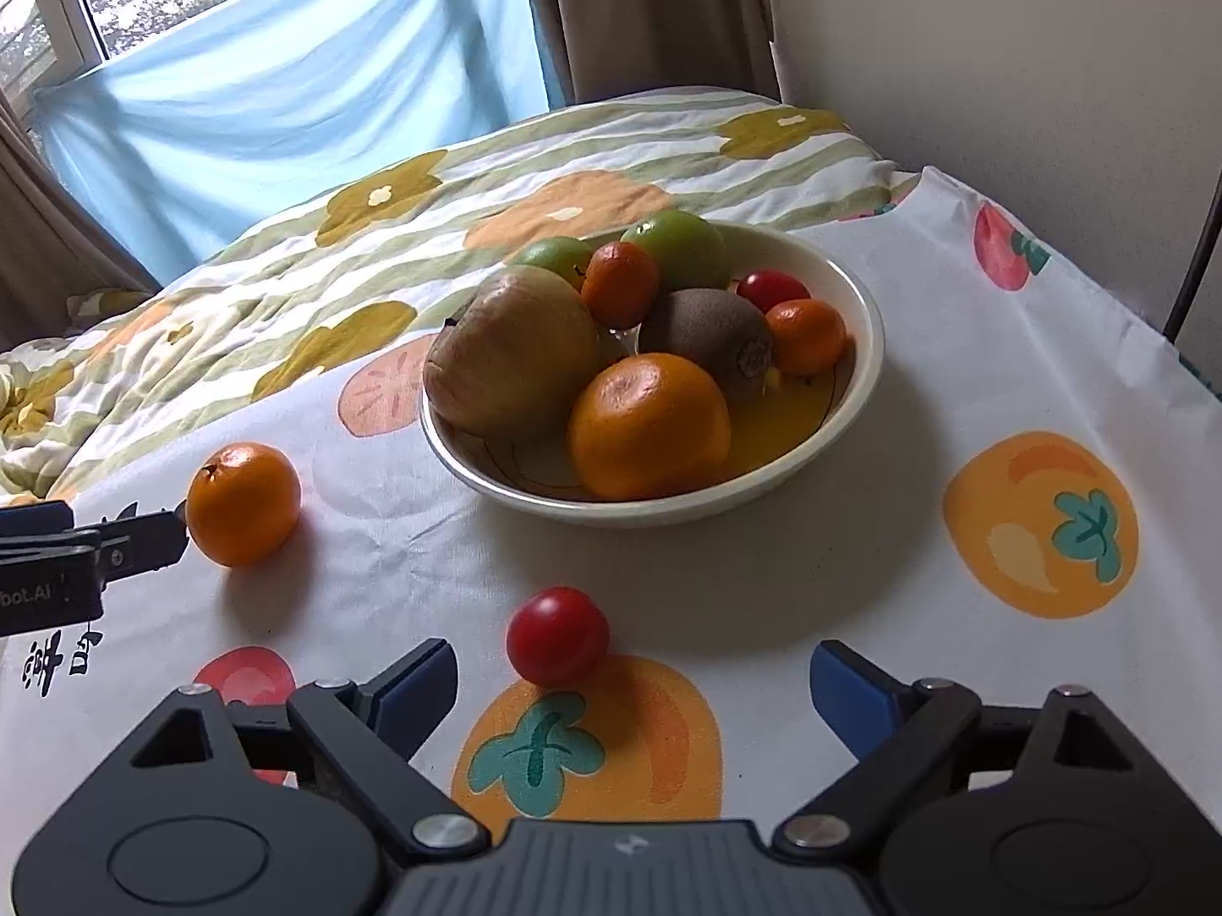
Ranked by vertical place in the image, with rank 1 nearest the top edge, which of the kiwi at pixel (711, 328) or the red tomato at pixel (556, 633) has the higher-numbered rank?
The red tomato
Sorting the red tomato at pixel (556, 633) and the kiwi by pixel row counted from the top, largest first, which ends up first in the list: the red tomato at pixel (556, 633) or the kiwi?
The red tomato
